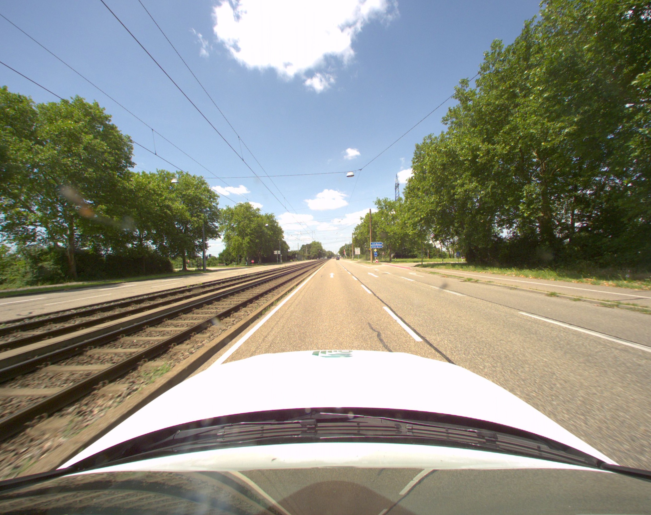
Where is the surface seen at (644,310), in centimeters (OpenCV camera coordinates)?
(848, 137, 648)

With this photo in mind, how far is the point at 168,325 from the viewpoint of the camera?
20.4 ft

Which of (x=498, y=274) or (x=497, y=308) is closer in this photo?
(x=497, y=308)

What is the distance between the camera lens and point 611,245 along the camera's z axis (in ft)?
45.2

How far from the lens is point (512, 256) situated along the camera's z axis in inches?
913

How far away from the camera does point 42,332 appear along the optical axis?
5.99 m

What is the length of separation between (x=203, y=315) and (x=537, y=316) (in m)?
8.70

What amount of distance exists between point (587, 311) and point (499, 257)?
22299mm

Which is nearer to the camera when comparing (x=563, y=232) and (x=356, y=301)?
(x=356, y=301)

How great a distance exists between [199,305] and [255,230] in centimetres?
5949

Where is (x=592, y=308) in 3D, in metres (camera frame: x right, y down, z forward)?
(7.71, 1.44, 7.06)

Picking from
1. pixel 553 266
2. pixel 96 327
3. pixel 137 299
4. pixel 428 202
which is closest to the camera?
pixel 96 327

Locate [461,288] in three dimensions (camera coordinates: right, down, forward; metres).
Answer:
(6.35, 1.43, 11.48)

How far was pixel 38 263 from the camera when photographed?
2366 centimetres

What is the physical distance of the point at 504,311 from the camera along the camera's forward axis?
21.8 feet

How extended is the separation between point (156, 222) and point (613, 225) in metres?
48.3

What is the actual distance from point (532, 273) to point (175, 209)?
135 ft

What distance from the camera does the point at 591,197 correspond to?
16.8 m

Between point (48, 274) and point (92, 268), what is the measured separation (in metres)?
5.09

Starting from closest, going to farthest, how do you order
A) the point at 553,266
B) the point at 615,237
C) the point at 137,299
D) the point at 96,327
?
1. the point at 96,327
2. the point at 137,299
3. the point at 615,237
4. the point at 553,266

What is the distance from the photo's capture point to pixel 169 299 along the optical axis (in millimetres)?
10682

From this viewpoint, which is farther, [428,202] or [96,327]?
[428,202]

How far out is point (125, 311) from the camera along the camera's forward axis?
7.28m
